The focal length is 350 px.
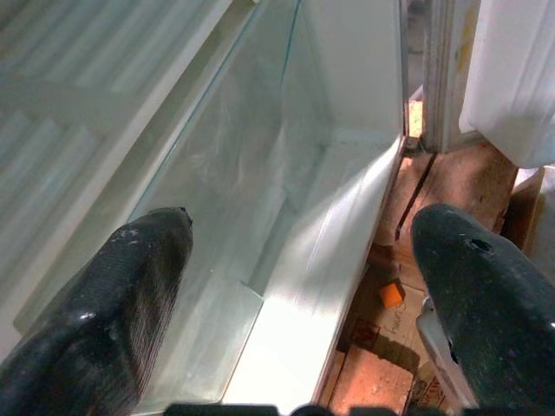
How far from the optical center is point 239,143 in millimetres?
288

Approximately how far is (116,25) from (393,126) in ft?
0.996

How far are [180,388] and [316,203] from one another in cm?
22.8

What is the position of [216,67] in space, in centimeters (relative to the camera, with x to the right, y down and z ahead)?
(-4.1, -9.1, 22.7)

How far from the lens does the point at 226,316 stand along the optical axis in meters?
0.322

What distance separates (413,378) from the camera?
1.601 feet

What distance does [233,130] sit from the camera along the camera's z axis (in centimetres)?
27.3

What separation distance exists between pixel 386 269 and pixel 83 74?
49.1 cm

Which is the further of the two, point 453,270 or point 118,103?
point 118,103

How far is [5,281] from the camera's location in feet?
0.496

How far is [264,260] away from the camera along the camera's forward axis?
1.208ft

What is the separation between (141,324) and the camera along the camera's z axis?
6.9 centimetres

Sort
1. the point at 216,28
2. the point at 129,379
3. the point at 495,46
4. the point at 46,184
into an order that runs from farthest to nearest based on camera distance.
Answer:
the point at 495,46
the point at 216,28
the point at 46,184
the point at 129,379

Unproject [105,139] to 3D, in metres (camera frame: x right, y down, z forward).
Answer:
(-0.086, -0.034, 0.173)

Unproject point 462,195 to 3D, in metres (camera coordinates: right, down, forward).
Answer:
(0.212, -0.015, 0.410)

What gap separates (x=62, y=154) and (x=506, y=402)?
0.643 ft

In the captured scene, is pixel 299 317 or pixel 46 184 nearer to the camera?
pixel 46 184

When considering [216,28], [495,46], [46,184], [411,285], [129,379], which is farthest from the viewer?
[411,285]

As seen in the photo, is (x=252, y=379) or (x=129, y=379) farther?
(x=252, y=379)

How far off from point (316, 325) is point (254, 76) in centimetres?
23.3

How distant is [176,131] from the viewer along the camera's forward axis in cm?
20.9

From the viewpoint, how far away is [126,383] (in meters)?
0.066

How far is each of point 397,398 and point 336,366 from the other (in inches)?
3.28
